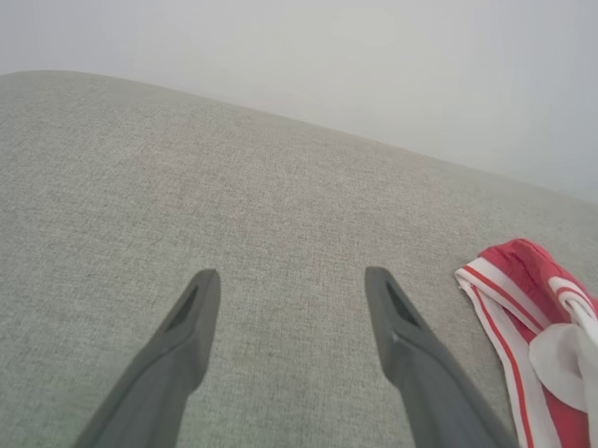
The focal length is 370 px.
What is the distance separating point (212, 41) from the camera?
1.802 feet

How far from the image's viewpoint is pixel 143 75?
1.911 feet

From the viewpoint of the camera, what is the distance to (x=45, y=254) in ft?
0.62

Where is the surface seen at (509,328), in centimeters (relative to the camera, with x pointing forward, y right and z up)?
(21.4, 12.7, -6.3)

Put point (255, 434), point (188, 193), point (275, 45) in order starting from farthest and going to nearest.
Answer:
point (275, 45) > point (188, 193) > point (255, 434)

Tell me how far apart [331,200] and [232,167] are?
8.1 centimetres

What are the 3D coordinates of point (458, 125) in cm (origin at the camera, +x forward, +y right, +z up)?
(60.6, 26.3, 16.2)

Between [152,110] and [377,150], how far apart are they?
22.6cm

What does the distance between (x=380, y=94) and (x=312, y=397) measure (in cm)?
52.3

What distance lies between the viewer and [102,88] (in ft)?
1.23

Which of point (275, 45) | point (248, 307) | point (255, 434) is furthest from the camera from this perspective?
point (275, 45)

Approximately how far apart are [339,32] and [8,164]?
0.45 m

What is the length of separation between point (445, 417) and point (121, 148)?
28.5 cm

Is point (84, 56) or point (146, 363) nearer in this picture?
point (146, 363)

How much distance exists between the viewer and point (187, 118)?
1.134 feet

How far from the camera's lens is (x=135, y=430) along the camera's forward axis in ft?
0.19

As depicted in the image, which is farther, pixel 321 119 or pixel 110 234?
pixel 321 119

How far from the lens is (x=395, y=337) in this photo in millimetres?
77

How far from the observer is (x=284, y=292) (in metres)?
0.20

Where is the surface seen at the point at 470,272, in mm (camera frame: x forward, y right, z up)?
(230, 110, -31)

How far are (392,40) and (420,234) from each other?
388mm

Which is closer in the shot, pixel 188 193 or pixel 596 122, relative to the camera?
pixel 188 193

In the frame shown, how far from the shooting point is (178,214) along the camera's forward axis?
0.755ft
